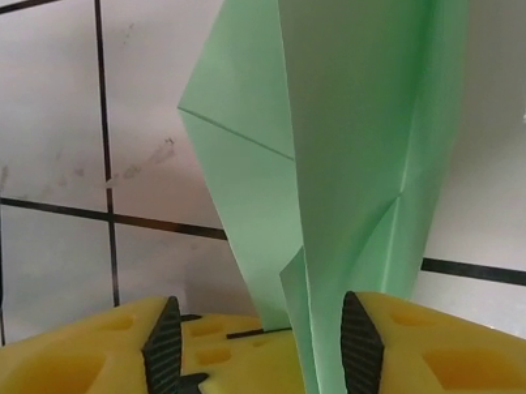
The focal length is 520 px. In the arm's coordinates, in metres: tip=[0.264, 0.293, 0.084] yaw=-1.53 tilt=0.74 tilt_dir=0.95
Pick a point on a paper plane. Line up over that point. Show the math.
Paper plane: at (368, 8)
Spot straight below the gripper: (403, 237)
Offset right in the picture ≈ -0.004 m
Offset up in the picture ≈ 0.065 m
Picture right, in the arm's axes = (cos(yaw), sin(yaw)) = (cos(-1.53), sin(-1.53)) = (0.041, -0.999)
Picture up, in the arm's axes = (-sin(yaw), cos(yaw)) = (0.999, 0.041)
Move = offset right × picture right + offset up × picture up = -0.004 × (0.041, -0.999) + 0.065 × (0.999, 0.041) = (0.065, 0.007) m
Goal = tip + move = (0.264, 0.293) + (0.065, 0.007) = (0.329, 0.300) m
Length of the move = √(0.065² + 0.007²) = 0.065 m
Lined up to begin with (within 0.02 m)? 0.065 ≥ 0.02, so no
